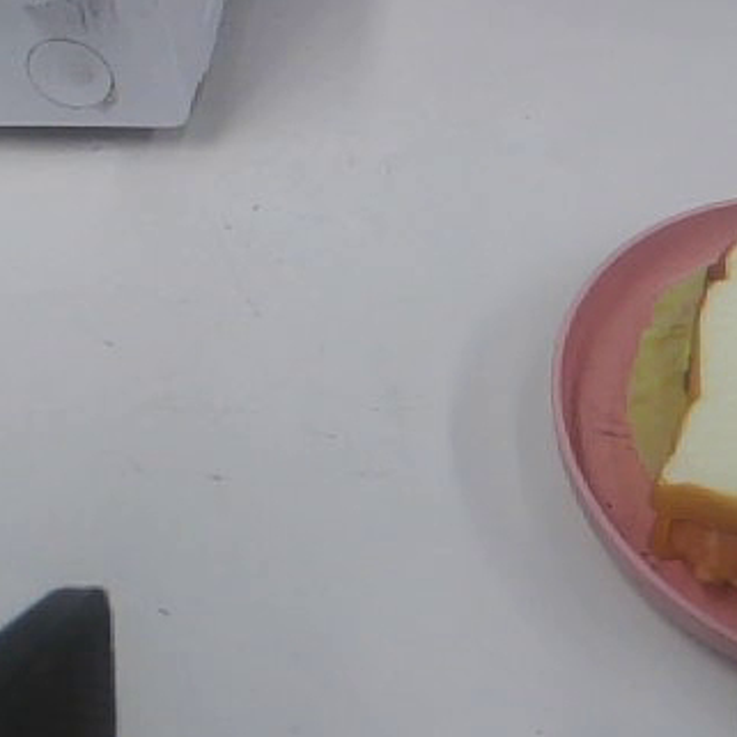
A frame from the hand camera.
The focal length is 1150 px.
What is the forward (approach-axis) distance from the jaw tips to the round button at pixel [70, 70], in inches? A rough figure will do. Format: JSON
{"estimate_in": 16}
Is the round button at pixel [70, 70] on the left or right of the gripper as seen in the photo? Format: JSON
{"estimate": "left"}
